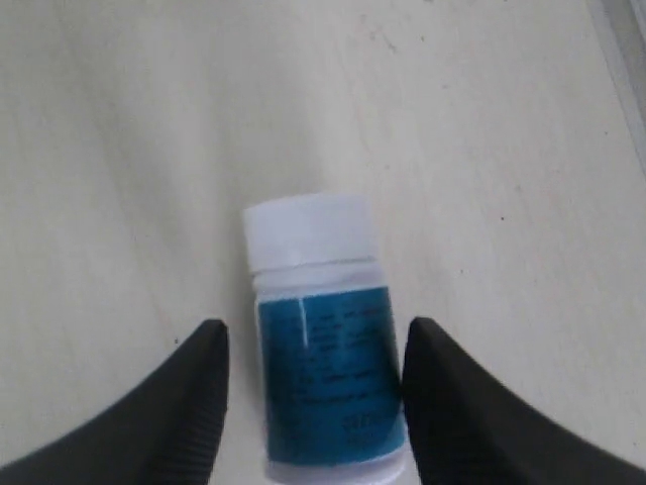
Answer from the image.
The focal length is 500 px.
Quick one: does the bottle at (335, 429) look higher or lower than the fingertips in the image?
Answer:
Lower
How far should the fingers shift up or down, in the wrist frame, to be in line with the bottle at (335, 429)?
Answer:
Down 0.6 cm
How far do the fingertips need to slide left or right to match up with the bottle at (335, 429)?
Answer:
Right 0.3 cm
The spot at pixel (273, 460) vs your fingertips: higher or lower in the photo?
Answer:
Lower
